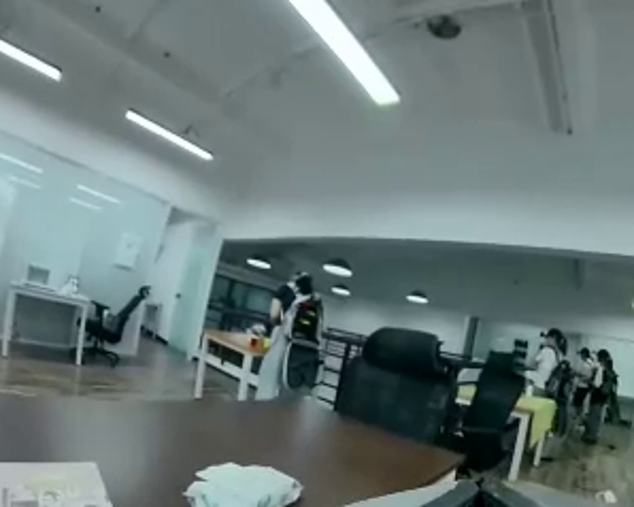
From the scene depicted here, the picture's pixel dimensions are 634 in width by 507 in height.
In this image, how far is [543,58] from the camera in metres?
1.98

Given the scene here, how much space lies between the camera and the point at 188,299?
582.9 centimetres

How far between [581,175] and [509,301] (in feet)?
7.90

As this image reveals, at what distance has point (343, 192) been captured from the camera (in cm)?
422.0

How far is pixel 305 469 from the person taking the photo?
27.21 inches

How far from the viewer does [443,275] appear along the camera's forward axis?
4882mm

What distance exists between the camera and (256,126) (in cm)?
521.0

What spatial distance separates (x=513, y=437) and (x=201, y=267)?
5.35 meters

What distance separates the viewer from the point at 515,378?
1.73 m

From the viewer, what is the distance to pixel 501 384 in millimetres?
1791

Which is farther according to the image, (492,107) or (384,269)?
(384,269)

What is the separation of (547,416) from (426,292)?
300.4 cm

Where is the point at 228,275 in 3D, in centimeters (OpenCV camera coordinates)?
(-169.3, 39.5, 668.0)

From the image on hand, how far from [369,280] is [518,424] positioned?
4.16 metres

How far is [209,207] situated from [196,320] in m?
1.80

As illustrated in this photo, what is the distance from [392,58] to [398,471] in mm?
3436

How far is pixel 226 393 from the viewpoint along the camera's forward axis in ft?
13.03

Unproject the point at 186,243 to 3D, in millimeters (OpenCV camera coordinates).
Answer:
(-2279, -204, 6113)

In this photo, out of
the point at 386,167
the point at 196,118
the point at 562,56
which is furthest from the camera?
the point at 196,118

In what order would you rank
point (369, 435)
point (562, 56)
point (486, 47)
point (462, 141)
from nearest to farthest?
1. point (369, 435)
2. point (562, 56)
3. point (486, 47)
4. point (462, 141)

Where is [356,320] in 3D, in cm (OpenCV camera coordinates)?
(66.3, 119.4, 585.5)

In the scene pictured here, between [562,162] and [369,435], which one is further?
[562,162]
